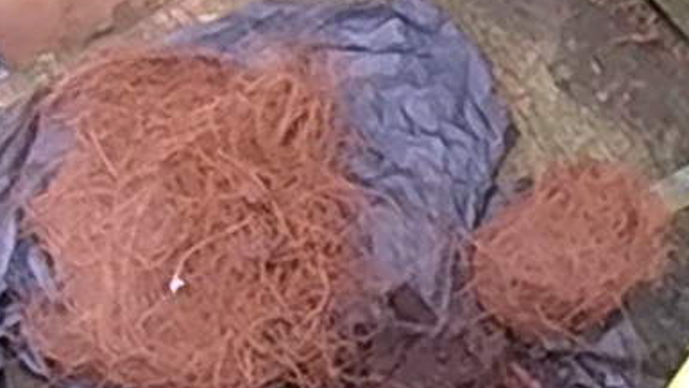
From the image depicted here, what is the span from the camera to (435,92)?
67.6 centimetres

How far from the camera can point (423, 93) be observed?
2.219 feet

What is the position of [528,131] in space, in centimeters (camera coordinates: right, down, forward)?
(9.9, -3.4, 68.2)

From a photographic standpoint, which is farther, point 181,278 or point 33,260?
point 33,260

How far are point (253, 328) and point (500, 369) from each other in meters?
0.126

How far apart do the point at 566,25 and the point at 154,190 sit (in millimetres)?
263

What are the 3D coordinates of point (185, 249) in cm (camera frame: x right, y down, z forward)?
(-7.3, 2.5, 57.4)

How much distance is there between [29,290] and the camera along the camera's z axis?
2.020 ft

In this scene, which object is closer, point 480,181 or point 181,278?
point 181,278

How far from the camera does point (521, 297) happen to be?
0.594 meters

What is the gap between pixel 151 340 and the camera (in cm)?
55.8

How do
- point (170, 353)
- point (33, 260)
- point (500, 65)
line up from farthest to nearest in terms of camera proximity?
point (500, 65) → point (33, 260) → point (170, 353)

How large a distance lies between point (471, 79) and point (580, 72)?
7.2 cm

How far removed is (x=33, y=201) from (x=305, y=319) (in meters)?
0.168

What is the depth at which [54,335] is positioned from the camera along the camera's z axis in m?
0.590

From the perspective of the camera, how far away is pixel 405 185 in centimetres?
66.8

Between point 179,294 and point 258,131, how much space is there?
8.7cm

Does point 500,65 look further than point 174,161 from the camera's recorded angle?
Yes

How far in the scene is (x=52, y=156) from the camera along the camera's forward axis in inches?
25.70

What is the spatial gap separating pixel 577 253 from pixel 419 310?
89 mm

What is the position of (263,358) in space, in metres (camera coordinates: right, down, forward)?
(-0.036, 0.074, 0.565)

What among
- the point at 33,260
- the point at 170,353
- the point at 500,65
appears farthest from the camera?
the point at 500,65

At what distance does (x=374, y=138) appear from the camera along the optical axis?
0.674m
